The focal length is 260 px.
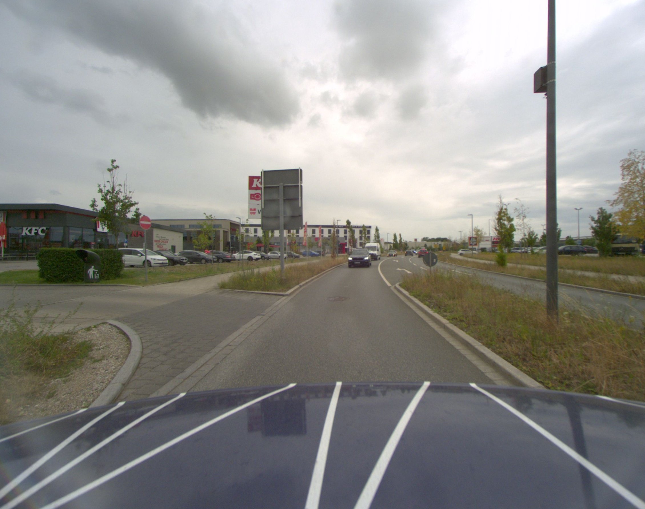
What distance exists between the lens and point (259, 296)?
363 inches

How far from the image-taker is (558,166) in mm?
3756

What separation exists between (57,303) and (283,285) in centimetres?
696

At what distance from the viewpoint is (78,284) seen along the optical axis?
38.3ft

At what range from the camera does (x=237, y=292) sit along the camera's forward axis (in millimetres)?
9876

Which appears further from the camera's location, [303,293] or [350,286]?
[350,286]

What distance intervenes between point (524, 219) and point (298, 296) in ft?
94.7

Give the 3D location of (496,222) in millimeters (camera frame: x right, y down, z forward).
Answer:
(12780, -2306, 18121)

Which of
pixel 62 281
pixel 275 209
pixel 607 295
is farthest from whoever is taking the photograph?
pixel 275 209

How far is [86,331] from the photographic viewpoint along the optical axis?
18.3ft

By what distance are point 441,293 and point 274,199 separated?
11.1 m

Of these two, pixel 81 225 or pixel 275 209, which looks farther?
pixel 81 225

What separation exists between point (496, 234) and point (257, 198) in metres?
55.9

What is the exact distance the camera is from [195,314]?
701cm

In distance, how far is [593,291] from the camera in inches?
359

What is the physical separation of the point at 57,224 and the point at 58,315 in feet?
123

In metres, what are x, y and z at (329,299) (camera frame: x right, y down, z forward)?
(0.27, 1.49, 8.65)

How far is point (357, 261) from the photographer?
2281 centimetres

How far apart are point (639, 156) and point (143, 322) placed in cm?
2529

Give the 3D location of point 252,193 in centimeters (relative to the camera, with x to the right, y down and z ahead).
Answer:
(-1656, -1494, 6467)

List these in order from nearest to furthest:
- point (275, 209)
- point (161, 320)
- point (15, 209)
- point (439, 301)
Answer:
point (161, 320) < point (439, 301) < point (275, 209) < point (15, 209)

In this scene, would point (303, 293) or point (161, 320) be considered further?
point (303, 293)

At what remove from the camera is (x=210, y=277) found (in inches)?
585
